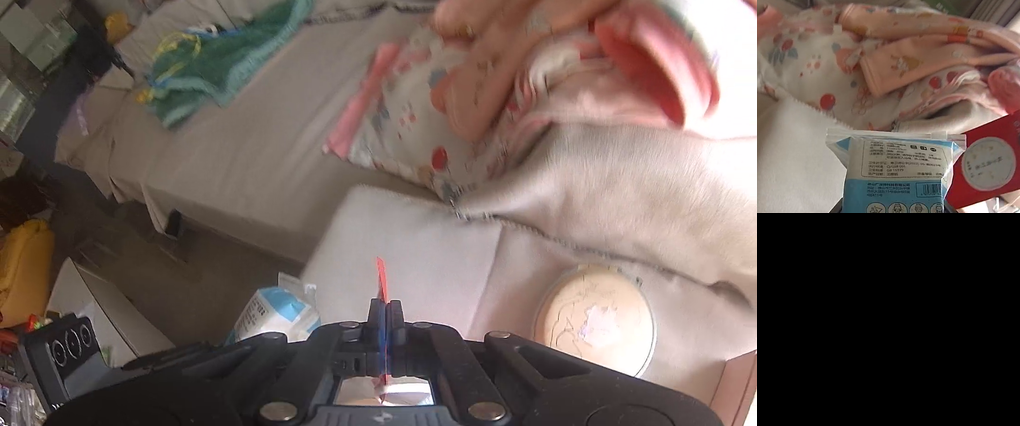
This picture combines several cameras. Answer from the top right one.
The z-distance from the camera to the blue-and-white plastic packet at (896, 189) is 11 centimetres.
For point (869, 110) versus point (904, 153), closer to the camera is point (904, 153).
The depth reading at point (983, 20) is 82 centimetres.
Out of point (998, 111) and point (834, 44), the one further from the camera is point (834, 44).
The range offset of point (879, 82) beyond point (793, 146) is 13 centimetres.
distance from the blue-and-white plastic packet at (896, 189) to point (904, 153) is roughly 2 centimetres
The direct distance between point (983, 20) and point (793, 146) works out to 77 centimetres.
